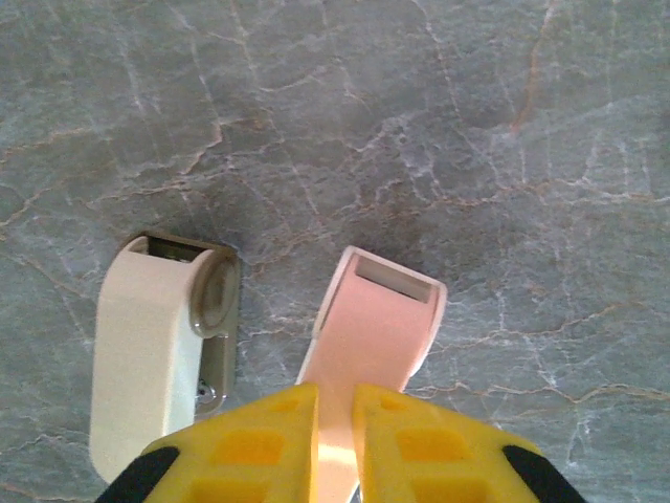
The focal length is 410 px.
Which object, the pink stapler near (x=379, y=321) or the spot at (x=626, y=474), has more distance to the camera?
spot at (x=626, y=474)
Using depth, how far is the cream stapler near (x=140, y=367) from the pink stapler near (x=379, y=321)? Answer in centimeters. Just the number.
6.1
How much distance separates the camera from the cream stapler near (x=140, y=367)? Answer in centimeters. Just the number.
10.2
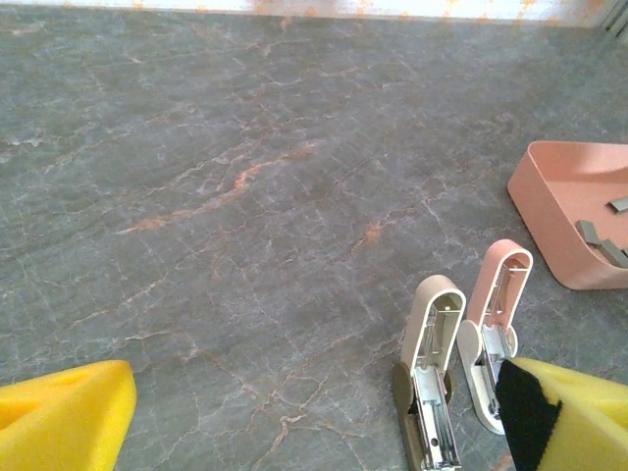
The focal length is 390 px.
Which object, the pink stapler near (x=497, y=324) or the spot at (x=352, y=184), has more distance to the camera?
spot at (x=352, y=184)
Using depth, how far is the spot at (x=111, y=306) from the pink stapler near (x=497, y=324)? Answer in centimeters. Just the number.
24.3
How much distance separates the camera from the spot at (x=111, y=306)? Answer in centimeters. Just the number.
23.6
